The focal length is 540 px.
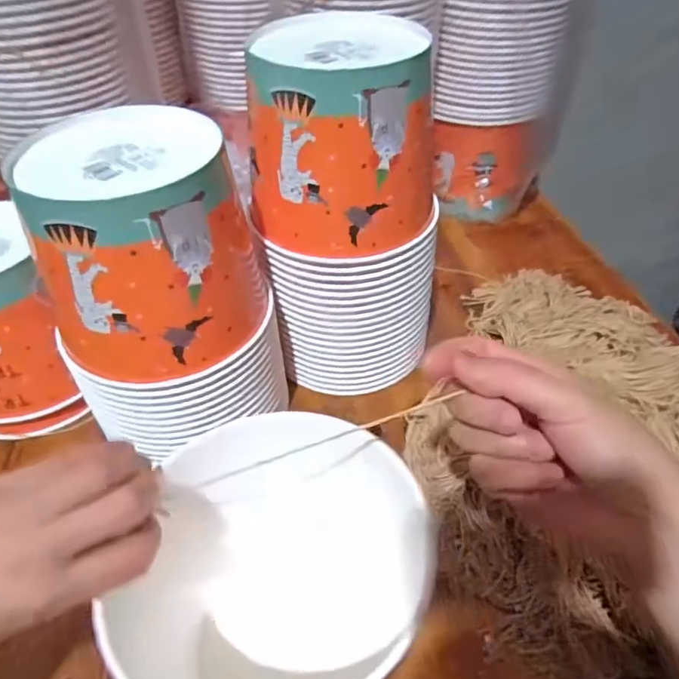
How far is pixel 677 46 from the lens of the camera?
1.207m

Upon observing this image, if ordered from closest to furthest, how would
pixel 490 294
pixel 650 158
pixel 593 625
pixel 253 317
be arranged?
1. pixel 593 625
2. pixel 253 317
3. pixel 490 294
4. pixel 650 158

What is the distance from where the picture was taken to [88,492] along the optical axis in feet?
0.819

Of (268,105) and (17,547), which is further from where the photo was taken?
(268,105)

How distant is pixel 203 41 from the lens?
0.656 meters

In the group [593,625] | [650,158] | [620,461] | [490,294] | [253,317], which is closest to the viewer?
[620,461]

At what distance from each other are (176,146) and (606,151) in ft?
4.699

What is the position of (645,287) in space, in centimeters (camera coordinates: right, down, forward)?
(87.6, -15.0, 153.7)

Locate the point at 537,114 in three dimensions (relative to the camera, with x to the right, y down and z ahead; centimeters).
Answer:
(24.1, -27.5, 65.6)

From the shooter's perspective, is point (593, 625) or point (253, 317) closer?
point (593, 625)

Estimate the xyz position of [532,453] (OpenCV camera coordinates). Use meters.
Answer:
(0.091, 0.054, 0.254)

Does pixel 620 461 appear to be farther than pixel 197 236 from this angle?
No

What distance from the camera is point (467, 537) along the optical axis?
1.275ft

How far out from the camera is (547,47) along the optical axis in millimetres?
612

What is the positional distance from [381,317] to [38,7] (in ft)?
1.320

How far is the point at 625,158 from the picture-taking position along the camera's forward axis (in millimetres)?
1428

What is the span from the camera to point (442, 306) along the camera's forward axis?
60.0cm

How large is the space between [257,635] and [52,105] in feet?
1.612

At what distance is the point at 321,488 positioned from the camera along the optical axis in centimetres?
37.3

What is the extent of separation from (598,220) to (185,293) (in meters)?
1.515

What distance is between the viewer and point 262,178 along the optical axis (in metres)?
0.403

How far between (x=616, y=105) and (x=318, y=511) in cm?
143.7
